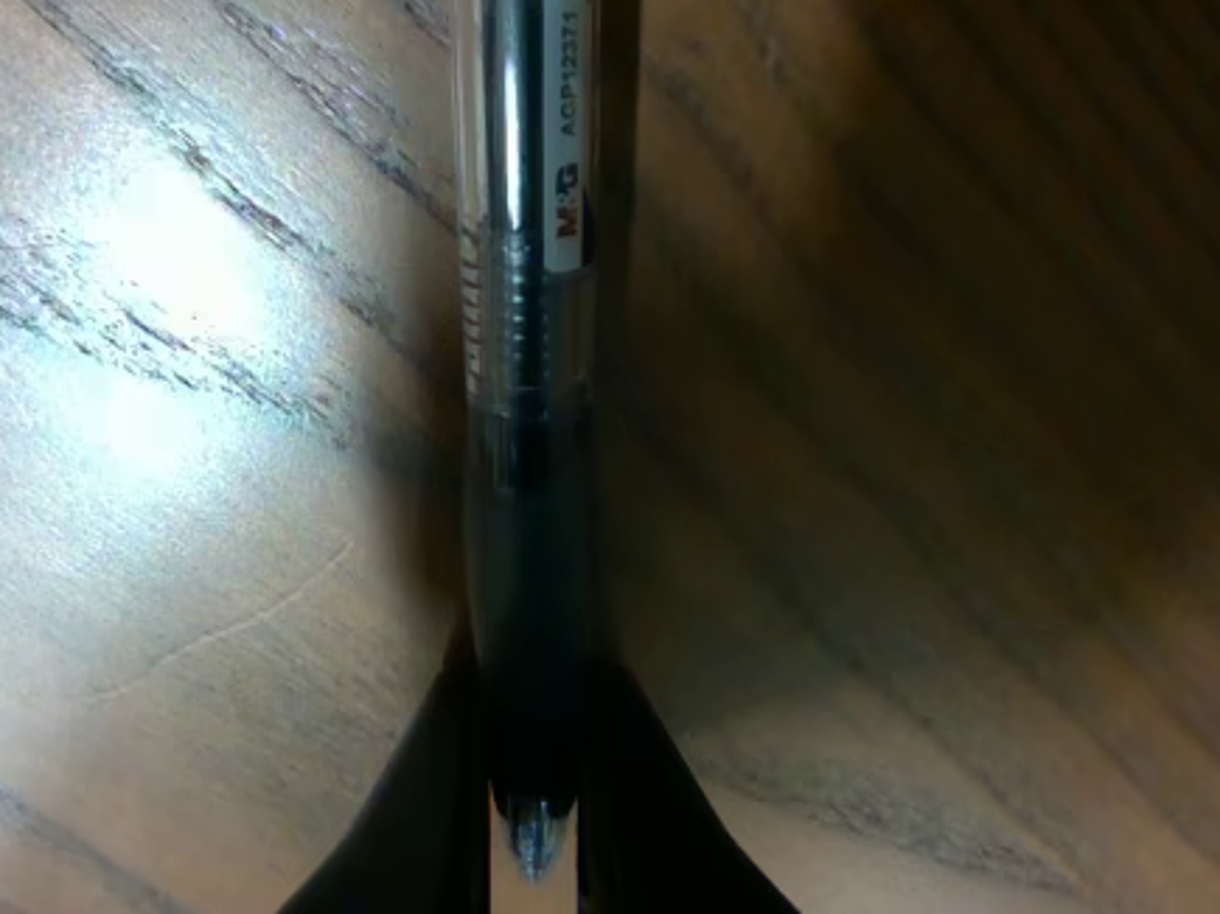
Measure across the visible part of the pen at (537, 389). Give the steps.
True size: about 1.1 cm
Edges: (466, 391), (590, 389)
Size in the image = sqrt((590 - 466)^2 + (391 - 389)^2) = 124 px
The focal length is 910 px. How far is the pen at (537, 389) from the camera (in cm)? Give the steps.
Distance from the camera = focal length * true size / size in the image = 910 * 1.1 / 124 = 8.1 cm
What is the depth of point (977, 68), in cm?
7.0
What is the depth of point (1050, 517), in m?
0.09
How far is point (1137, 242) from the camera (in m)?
0.08
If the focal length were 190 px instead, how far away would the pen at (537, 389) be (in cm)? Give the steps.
Distance from the camera = focal length * true size / size in the image = 190 * 1.1 / 124 = 1.7 cm
